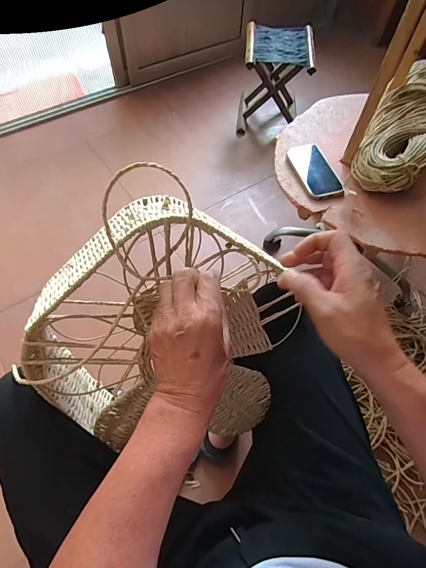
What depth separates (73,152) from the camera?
53.95 inches

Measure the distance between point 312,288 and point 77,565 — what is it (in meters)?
0.30

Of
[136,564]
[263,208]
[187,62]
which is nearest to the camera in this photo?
[136,564]

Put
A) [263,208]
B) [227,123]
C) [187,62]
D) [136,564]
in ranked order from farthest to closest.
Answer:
[187,62], [227,123], [263,208], [136,564]

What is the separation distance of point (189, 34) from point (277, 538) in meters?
1.83

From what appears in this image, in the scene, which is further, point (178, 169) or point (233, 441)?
point (178, 169)

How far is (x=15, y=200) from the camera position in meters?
1.26

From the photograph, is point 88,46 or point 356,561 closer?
point 356,561

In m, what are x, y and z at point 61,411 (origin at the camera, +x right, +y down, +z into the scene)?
(-0.186, 0.158, 0.406)

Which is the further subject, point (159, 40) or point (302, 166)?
point (159, 40)

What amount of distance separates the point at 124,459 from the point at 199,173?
3.773 feet

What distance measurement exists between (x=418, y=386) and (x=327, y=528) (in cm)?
20.4

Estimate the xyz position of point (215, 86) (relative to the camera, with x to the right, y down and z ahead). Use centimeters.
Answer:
(1.2, -92.8, 154.6)

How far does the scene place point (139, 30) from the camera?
1.38 m

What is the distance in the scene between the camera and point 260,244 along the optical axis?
3.747 feet

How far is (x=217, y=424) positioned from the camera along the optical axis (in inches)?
19.04

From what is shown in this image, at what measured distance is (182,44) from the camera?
1.52m

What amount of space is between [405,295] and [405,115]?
19.99 inches

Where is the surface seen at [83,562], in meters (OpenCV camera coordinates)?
(-0.100, 0.215, 0.255)

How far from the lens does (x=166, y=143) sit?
140.8 cm

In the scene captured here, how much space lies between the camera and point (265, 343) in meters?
0.45

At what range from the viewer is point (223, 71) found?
158.7 cm

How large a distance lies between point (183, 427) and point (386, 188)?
62.2cm
